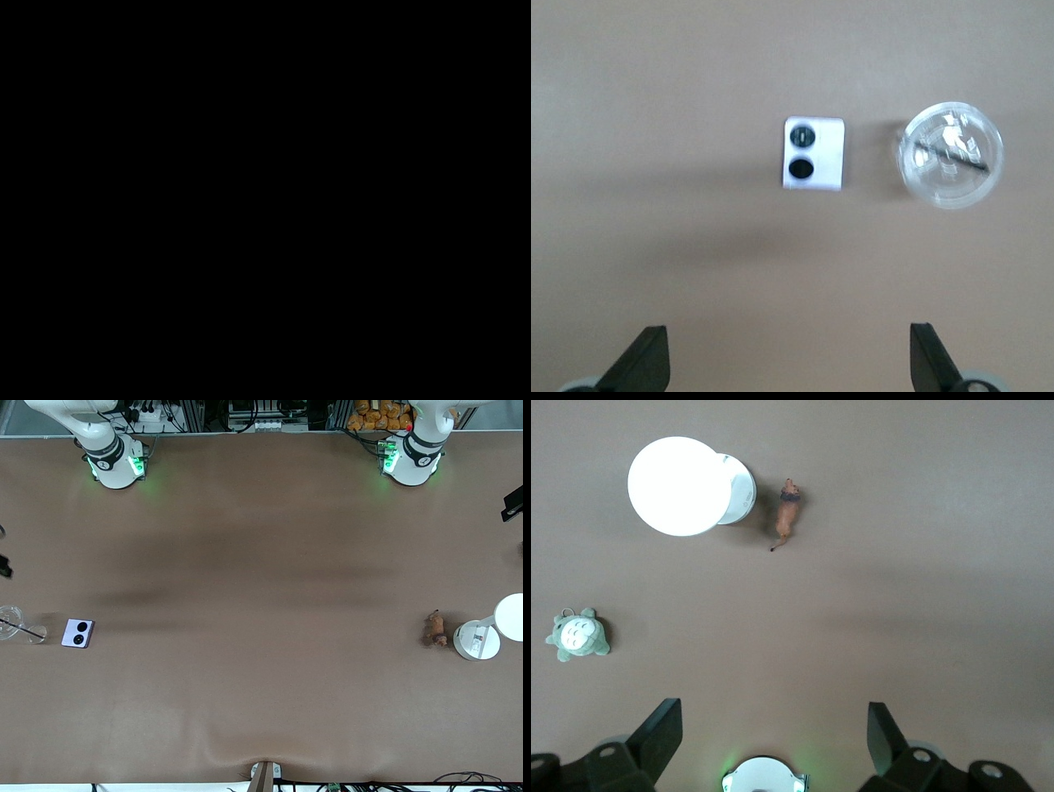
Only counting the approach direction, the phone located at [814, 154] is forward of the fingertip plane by 36.7 centimeters.
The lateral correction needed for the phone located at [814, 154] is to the right.
